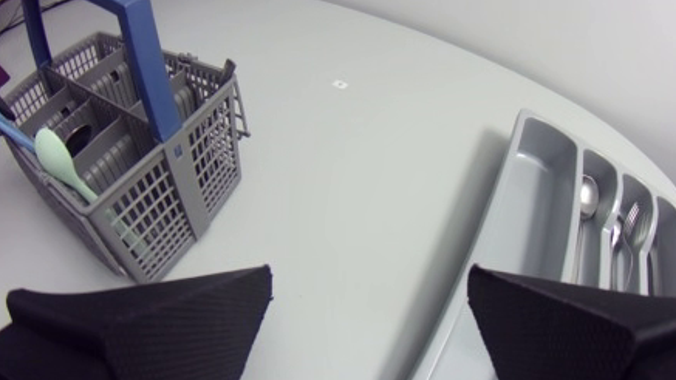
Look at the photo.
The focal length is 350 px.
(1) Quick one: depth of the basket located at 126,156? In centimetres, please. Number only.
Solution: 22.9
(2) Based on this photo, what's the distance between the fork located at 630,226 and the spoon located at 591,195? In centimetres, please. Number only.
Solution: 7.0
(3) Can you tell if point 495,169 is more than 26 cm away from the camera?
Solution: Yes.
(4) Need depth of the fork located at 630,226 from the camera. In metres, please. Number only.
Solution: 0.321
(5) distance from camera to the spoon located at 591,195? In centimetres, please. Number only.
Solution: 34.4
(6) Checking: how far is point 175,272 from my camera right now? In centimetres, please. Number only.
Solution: 26.4
